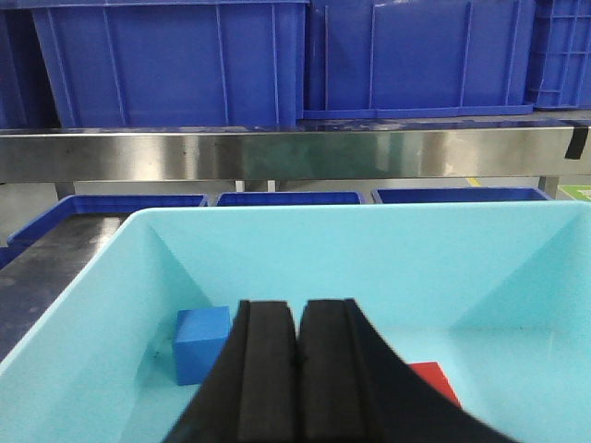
Question: Guess how far the surface at column 295, row 342 is from the lens. Tell me briefly.
Answer: Somewhere near 93 millimetres.

Question: distance camera the surface at column 141, row 406
Tell me briefly.
Answer: Roughly 289 millimetres.

Question: Using depth, how far is the pale tub at column 84, row 315 from the surface at column 95, row 145? Tell me briefly.
Answer: roughly 349 millimetres

Question: depth from camera for the surface at column 33, row 365
Tell me briefly.
Answer: Maybe 197 millimetres.

Question: Measure the surface at column 485, row 399 to the surface at column 220, row 94, straight line. Tell me briefly.
Answer: Somewhere around 457 millimetres.

